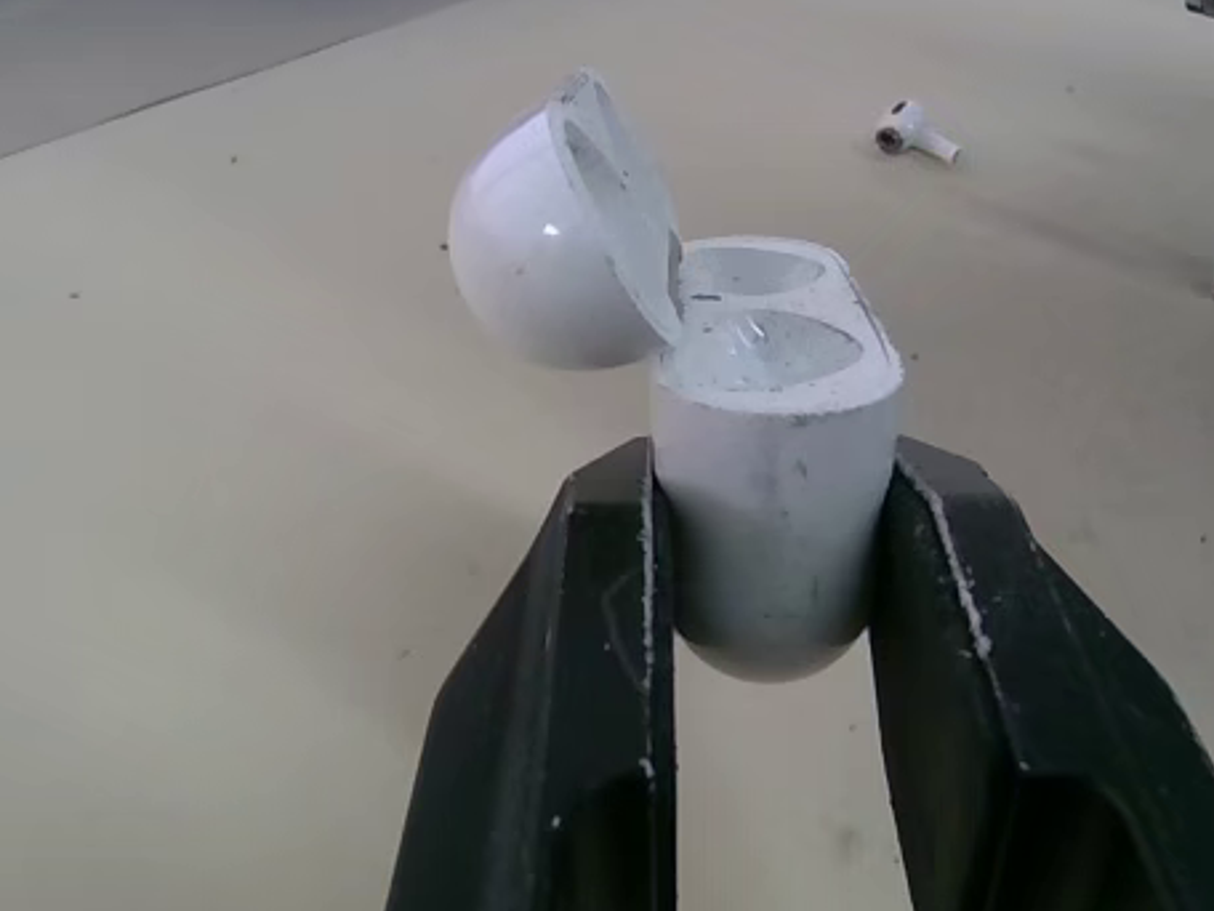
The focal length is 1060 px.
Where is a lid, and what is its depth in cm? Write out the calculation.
Position in the image: (563, 238)
Edges: (501, 140), (641, 357)
Size in pixels = √((641 − 501)² + (357 − 140)²) = 258 px
Physical size ≈ 1.8 cm
Distance from the camera = focal length × physical size ÷ size in pixels = 1060 × 1.8 ÷ 258 = 7.4 cm
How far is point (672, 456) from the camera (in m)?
0.08
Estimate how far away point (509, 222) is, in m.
0.07
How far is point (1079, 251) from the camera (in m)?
0.28
